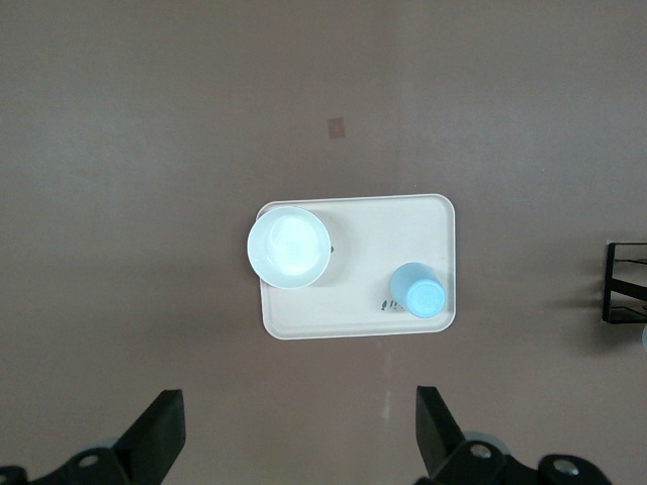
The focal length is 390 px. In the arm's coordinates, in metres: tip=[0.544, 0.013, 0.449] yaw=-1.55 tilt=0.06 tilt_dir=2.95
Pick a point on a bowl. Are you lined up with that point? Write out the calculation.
Bowl: at (288, 241)
Going straight down, the gripper lands at: (323, 247)
Gap right in the image ≈ -0.053 m
Gap up in the image ≈ 0.007 m
Image right, in the arm's axes = (cos(yaw), sin(yaw)) = (cos(-1.55), sin(-1.55)) = (0.021, -1.000)
Image up, in the arm's axes = (-sin(yaw), cos(yaw)) = (1.000, 0.021)
Move = gap right × image right + gap up × image up = -0.053 × (0.021, -1.000) + 0.007 × (1.000, 0.021) = (0.006, 0.053) m
Goal = tip + move = (0.544, 0.013) + (0.006, 0.053) = (0.550, 0.066) m
Distance to move = √(0.006² + 0.053²) = 0.053 m
Lined up (within 0.02 m)? 0.053 ≥ 0.02, so no
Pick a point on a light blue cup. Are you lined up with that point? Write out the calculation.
Light blue cup: at (417, 288)
Going straight down, the gripper lands at: (323, 247)
Gap right in the image ≈ 0.125 m
Gap up in the image ≈ -0.048 m
Image right, in the arm's axes = (cos(yaw), sin(yaw)) = (cos(-1.55), sin(-1.55)) = (0.021, -1.000)
Image up, in the arm's axes = (-sin(yaw), cos(yaw)) = (1.000, 0.021)
Move = gap right × image right + gap up × image up = 0.125 × (0.021, -1.000) + (-0.048) × (1.000, 0.021) = (-0.045, -0.126) m
Goal = tip + move = (0.544, 0.013) + (-0.045, -0.126) = (0.499, -0.113) m
Distance to move = √((-0.045)² + (-0.126)²) = 0.134 m
Lined up (within 0.02 m)? 0.134 ≥ 0.02, so no
